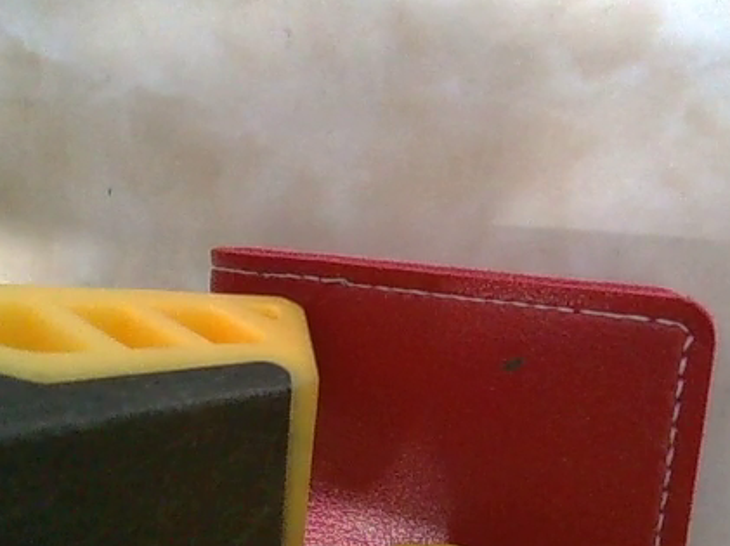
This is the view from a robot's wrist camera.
Input: Is the spot at pixel 708,103 more than 43 millimetres from where the picture was taken? True or false?
Output: True
Input: Estimate how far the spot at pixel 247,491 lies from the spot at pixel 241,23 in the physical scene.
Output: Just about 84 millimetres.
Input: Guess how far the spot at pixel 241,23 is from the lens.
Output: That's 120 millimetres.
